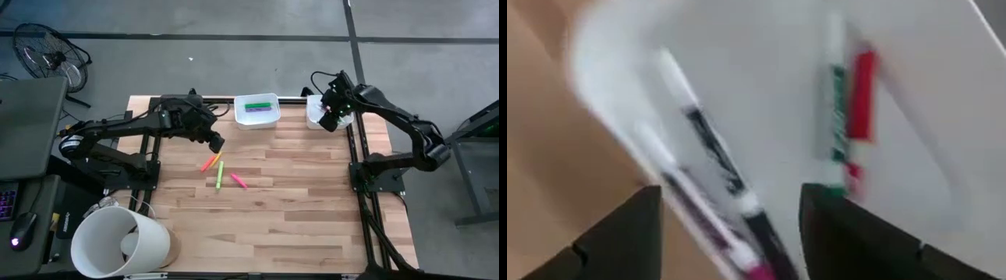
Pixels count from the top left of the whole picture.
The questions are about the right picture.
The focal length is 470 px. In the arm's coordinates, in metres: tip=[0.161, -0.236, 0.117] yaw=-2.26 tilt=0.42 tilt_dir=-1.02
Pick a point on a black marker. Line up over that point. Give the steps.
Black marker: pixel (706, 144)
Going straight down, the gripper lands at: (677, 169)
Error right in the image ≈ 0.015 m
Error up in the image ≈ 0.012 m
Image right, in the arm's axes = (cos(yaw), sin(yaw)) = (cos(-2.26), sin(-2.26)) = (-0.636, -0.772)
Image up, in the arm's axes = (-sin(yaw), cos(yaw)) = (0.772, -0.636)
Move = error right × image right + error up × image up = 0.015 × (-0.636, -0.772) + 0.012 × (0.772, -0.636) = (0.000, -0.019) m
New position = tip + move = (0.161, -0.236) + (0.000, -0.019) = (0.161, -0.255) m
Length of the move = √(0.000² + (-0.019)²) = 0.019 m
Lined up to begin with (within 0.02 m)? 0.019 < 0.02, so yes
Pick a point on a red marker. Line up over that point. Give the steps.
Red marker: pixel (861, 100)
Going straight down, the gripper lands at: (677, 169)
Error right in the image ≈ 0.091 m
Error up in the image ≈ 0.034 m
Image right, in the arm's axes = (cos(yaw), sin(yaw)) = (cos(-2.26), sin(-2.26)) = (-0.636, -0.772)
Image up, in the arm's axes = (-sin(yaw), cos(yaw)) = (0.772, -0.636)
Move = error right × image right + error up × image up = 0.091 × (-0.636, -0.772) + 0.034 × (0.772, -0.636) = (-0.032, -0.092) m
New position = tip + move = (0.161, -0.236) + (-0.032, -0.092) = (0.129, -0.328) m
Length of the move = √((-0.032)² + (-0.092)²) = 0.097 m
Lined up to begin with (within 0.02 m)? 0.097 ≥ 0.02, so no
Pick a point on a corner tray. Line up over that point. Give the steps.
Corner tray: pixel (973, 65)
Going straight down, the gripper lands at: (677, 169)
Error right in the image ≈ 0.115 m
Error up in the image ≈ 0.044 m
Image right, in the arm's axes = (cos(yaw), sin(yaw)) = (cos(-2.26), sin(-2.26)) = (-0.636, -0.772)
Image up, in the arm's axes = (-sin(yaw), cos(yaw)) = (0.772, -0.636)
Move = error right × image right + error up × image up = 0.115 × (-0.636, -0.772) + 0.044 × (0.772, -0.636) = (-0.039, -0.117) m
New position = tip + move = (0.161, -0.236) + (-0.039, -0.117) = (0.122, -0.353) m
Length of the move = √((-0.039)² + (-0.117)²) = 0.123 m
Lined up to begin with (within 0.02 m)? 0.123 ≥ 0.02, so no
